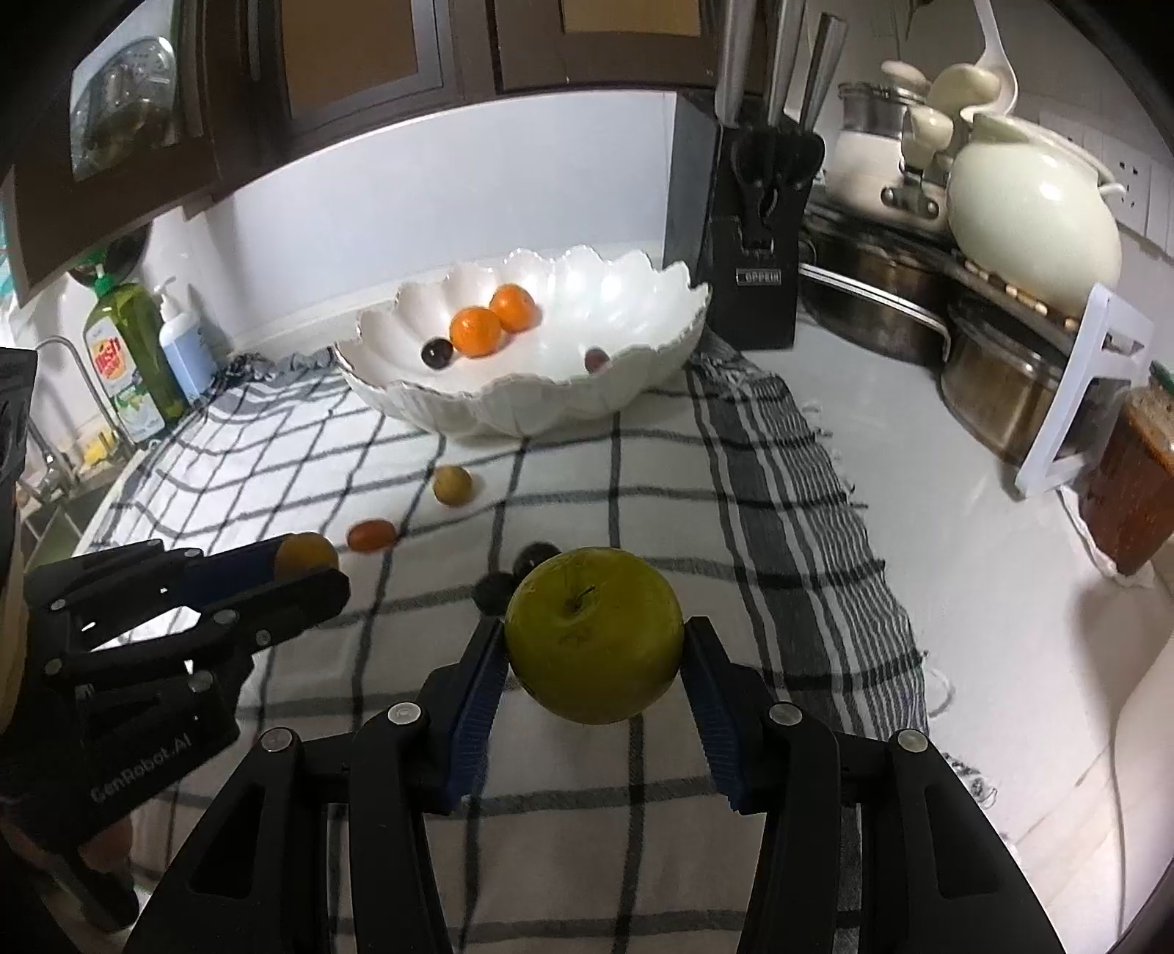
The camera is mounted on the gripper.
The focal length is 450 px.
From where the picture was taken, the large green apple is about 4.0 inches away.
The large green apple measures 1.7 inches across.
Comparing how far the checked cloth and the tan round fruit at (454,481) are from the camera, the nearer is the checked cloth.
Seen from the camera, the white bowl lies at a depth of 14.8 inches.
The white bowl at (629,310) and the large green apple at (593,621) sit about 13.4 inches from each other.
